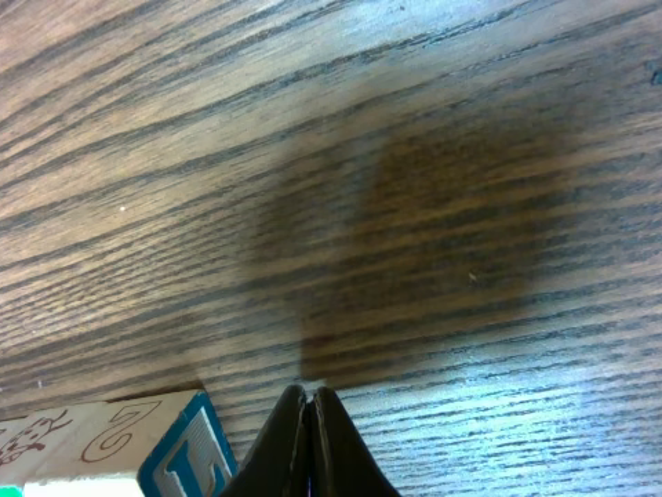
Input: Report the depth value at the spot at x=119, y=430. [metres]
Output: 0.101 metres from the camera.
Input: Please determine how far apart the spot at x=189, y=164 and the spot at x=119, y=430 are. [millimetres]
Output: That's roughly 63 millimetres.
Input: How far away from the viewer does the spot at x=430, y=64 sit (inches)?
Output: Roughly 3.2 inches from the viewpoint.
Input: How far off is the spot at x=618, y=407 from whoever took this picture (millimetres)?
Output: The camera is 93 millimetres from the spot at x=618, y=407.
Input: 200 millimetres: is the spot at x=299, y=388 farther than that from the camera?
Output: no
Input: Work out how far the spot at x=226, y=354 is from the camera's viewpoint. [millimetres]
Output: The depth is 107 millimetres.
